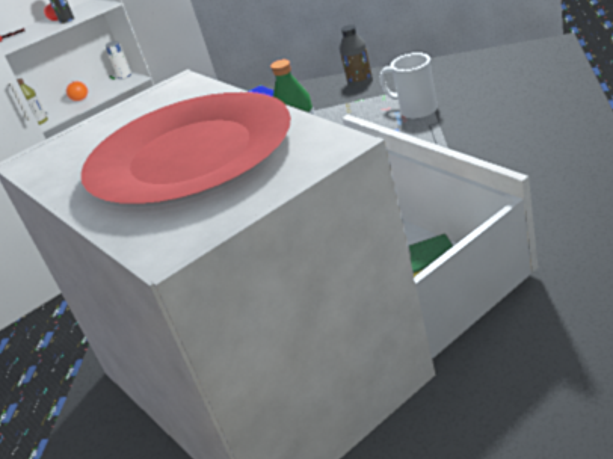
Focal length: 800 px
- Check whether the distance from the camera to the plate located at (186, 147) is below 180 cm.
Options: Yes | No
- Yes
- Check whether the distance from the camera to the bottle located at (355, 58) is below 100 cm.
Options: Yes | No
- No
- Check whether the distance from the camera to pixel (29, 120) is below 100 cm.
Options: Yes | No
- No
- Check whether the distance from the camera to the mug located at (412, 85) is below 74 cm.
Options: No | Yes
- No
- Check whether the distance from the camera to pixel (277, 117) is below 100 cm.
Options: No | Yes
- Yes
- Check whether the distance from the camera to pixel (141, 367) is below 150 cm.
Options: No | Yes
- Yes
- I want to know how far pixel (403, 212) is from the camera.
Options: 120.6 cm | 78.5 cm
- 120.6 cm
